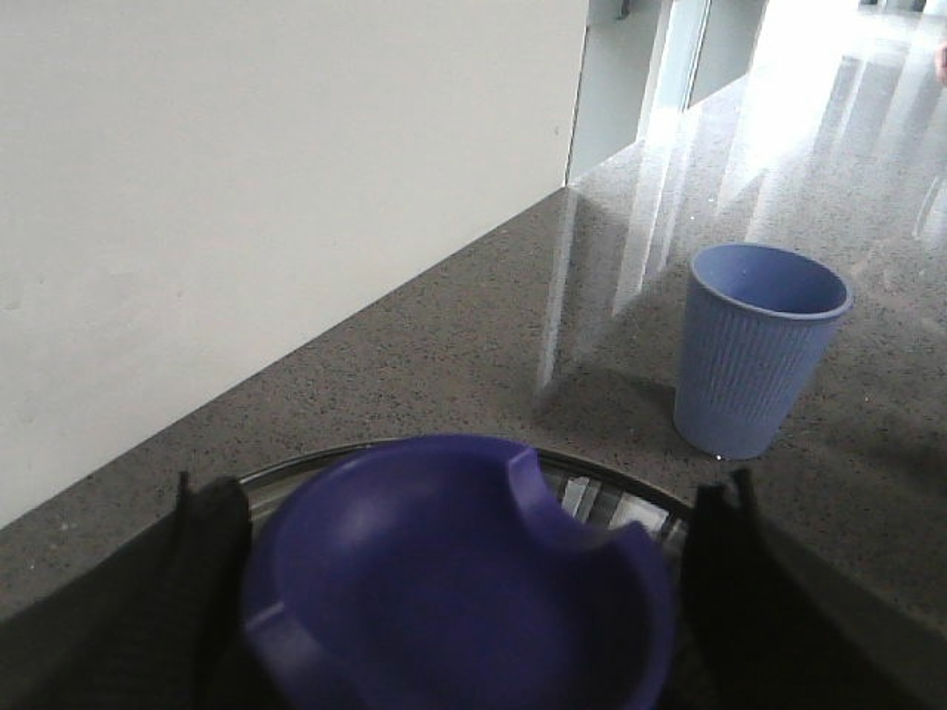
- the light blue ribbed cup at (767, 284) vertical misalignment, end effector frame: down: 52 mm
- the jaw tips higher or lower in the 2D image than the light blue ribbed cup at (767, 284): lower
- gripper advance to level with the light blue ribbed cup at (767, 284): 299 mm
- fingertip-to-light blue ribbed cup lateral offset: right: 171 mm
